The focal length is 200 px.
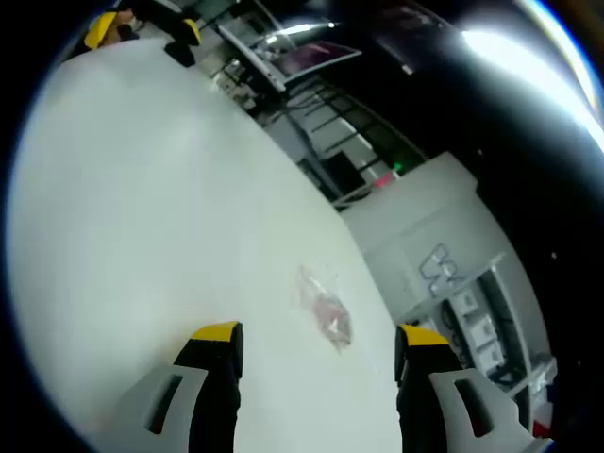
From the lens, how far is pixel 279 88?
43.6cm

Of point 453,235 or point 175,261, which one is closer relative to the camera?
point 175,261

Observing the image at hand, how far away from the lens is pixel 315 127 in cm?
445.5

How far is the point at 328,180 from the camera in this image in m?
2.504

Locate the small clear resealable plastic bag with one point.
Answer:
[324,307]

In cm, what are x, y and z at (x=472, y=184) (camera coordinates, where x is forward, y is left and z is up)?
(221.4, -233.3, 74.7)

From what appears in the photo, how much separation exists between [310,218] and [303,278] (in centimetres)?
24.8

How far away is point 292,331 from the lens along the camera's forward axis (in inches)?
7.76

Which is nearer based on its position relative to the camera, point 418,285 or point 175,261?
point 175,261

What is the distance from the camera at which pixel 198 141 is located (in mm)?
218

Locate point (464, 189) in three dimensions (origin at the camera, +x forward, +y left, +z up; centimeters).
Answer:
(225.8, -218.4, 66.6)

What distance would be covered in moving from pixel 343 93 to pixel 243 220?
17.781 ft

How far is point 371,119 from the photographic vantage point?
153.07 inches

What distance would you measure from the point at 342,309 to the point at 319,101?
574.6 cm

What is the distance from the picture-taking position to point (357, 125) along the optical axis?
13.157 feet

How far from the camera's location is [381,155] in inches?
141.78

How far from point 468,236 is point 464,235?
62 millimetres

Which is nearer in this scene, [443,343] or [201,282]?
[443,343]
